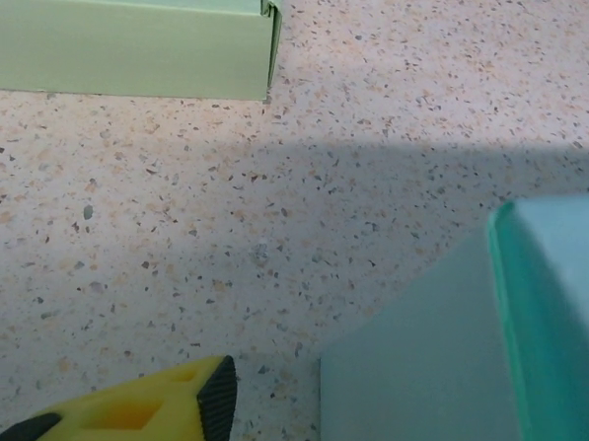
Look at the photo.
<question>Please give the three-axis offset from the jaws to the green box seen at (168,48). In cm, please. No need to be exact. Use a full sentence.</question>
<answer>Relative to the gripper's fingertips, the green box seen at (168,48) is positioned 6 centimetres to the left, 7 centimetres up and 9 centimetres forward.</answer>
